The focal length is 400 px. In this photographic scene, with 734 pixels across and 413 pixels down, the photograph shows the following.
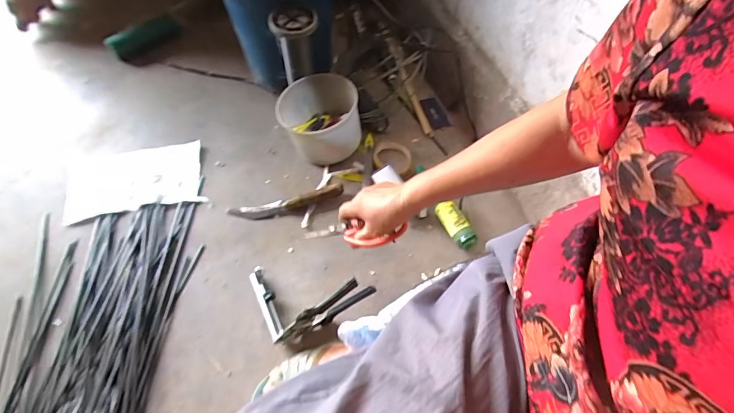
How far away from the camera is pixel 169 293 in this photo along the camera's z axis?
0.704m

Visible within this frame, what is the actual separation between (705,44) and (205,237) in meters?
0.758

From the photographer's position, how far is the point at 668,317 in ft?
0.589

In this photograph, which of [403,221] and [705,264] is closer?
[705,264]

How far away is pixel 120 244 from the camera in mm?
746

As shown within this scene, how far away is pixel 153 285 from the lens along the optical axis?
71.1 cm

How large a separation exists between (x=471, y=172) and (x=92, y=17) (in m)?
1.250

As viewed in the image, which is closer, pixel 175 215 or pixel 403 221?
pixel 403 221

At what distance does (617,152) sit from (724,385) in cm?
10.9

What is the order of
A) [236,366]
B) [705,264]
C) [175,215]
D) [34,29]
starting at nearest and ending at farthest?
[705,264] < [236,366] < [175,215] < [34,29]

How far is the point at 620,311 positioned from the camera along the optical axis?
0.678 ft

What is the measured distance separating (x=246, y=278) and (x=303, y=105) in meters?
0.397

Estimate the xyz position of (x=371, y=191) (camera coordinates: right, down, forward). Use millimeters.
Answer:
(7, -21, 549)

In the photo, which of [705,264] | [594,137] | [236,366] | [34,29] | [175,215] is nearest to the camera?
[705,264]

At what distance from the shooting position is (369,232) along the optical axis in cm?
54.2

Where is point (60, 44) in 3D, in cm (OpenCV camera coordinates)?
(-81.5, -42.9, 105.5)

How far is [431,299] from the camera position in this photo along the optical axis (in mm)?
401

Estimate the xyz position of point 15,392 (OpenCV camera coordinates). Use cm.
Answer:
(-54.4, 28.7, 61.5)

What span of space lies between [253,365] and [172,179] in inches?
16.70

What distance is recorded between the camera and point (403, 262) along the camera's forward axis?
725 millimetres

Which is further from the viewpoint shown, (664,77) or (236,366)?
(236,366)

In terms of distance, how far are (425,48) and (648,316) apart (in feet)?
2.467

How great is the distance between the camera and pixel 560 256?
0.305 m
